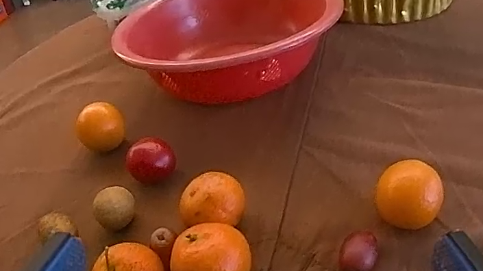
In image pixels, stepping by dx = x of the small red fruit at [151, 161] minus x of the small orange at [410, 189] moves you which way, right or left?
left
If a scanner moves across this frame left to right, which of the small orange at [410, 189] or the small red fruit at [151, 161] gets scanned earlier?
the small red fruit
